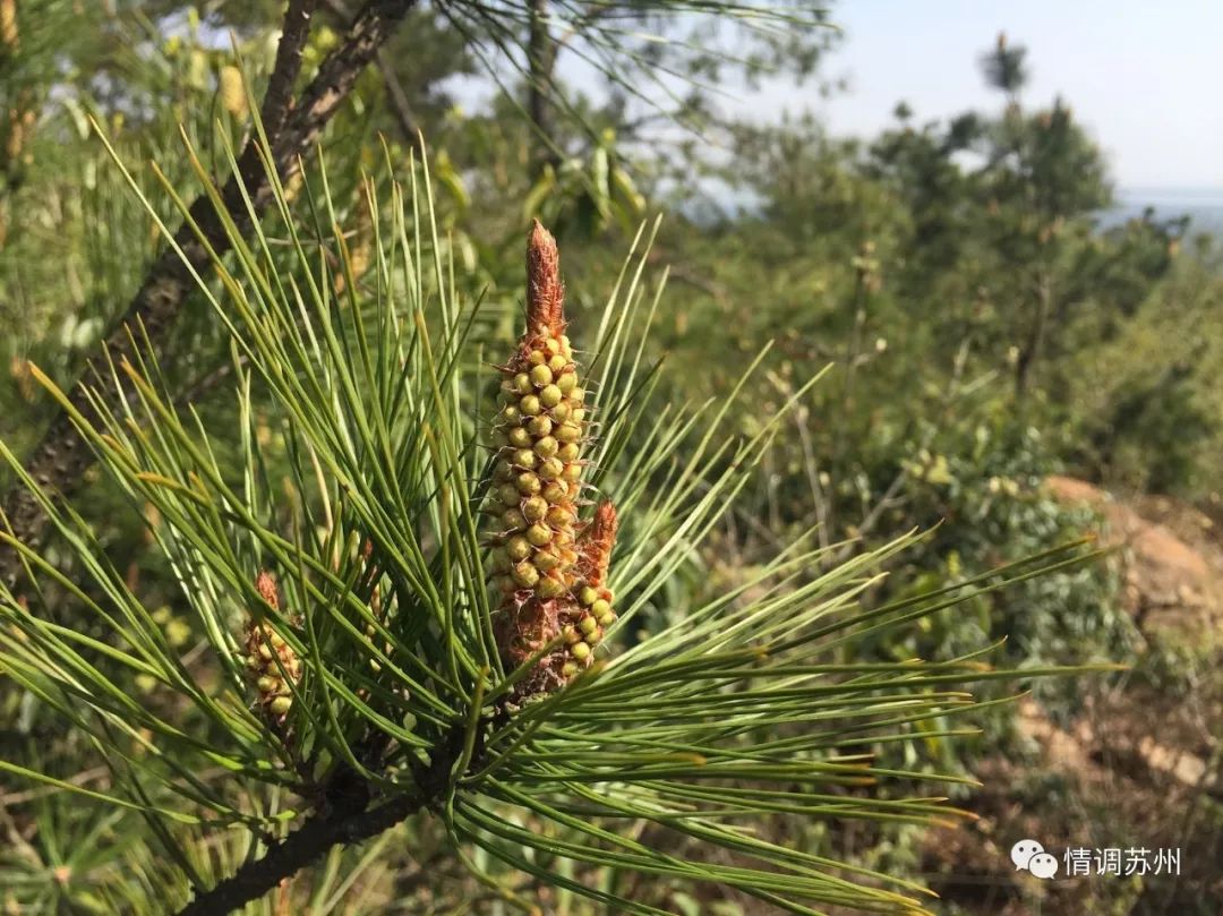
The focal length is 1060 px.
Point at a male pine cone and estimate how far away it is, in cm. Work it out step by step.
Position in the image: (546, 497)
Edge pixels: (535, 225), (549, 691)
Size in pixels = sqrt((549 - 535)**2 + (691 - 225)**2) = 466 px
Physical size ~ 8.3 cm
Distance = focal length * physical size / size in pixels = 1060 * 8.3 / 466 = 18.9 cm
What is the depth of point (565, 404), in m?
0.184
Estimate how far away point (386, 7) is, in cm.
24.5
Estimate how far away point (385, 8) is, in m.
0.245
